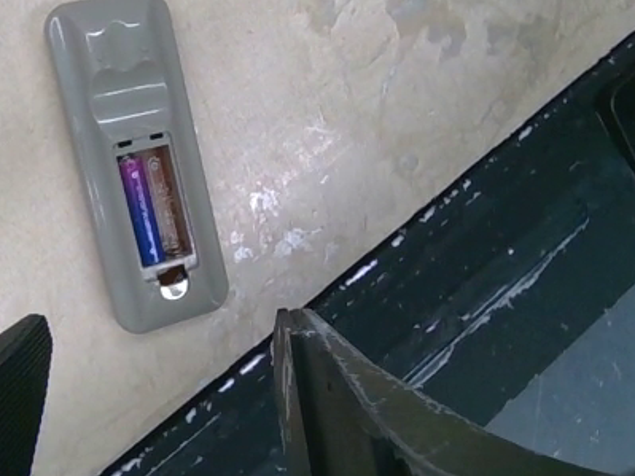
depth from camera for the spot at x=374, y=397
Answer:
0.100m
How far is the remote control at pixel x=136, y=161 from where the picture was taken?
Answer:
0.255m
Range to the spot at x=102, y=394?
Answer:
0.283m
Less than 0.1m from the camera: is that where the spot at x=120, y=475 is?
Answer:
no
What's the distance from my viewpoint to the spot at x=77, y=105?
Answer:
0.242m
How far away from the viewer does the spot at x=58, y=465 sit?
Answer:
0.278m
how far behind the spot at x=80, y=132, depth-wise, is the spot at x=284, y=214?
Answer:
0.067m
